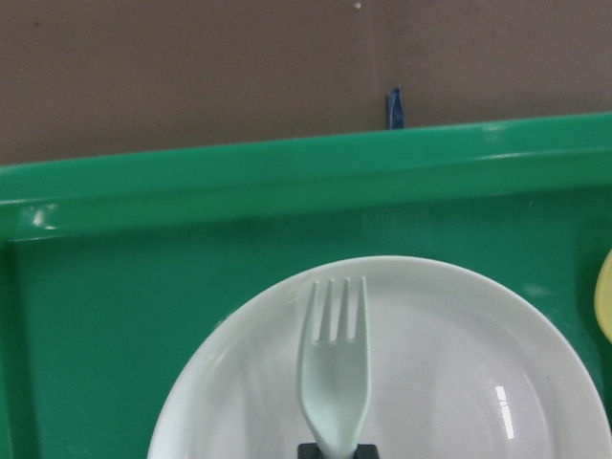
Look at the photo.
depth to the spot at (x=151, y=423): 0.181 m
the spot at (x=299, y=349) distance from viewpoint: 0.165 m
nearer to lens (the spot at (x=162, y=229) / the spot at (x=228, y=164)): The spot at (x=228, y=164)
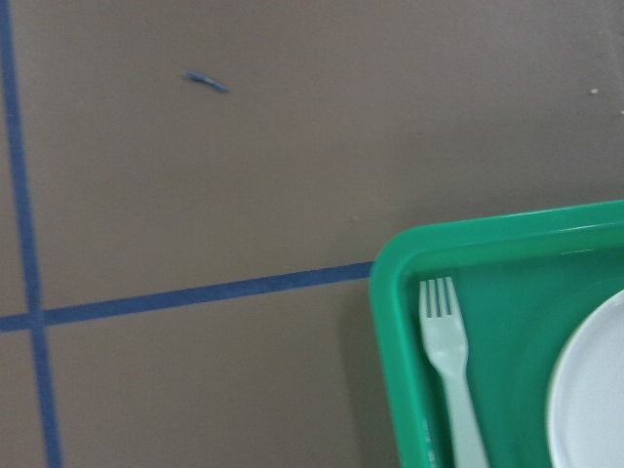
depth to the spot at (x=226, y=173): 0.297 m
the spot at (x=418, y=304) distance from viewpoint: 0.281 m
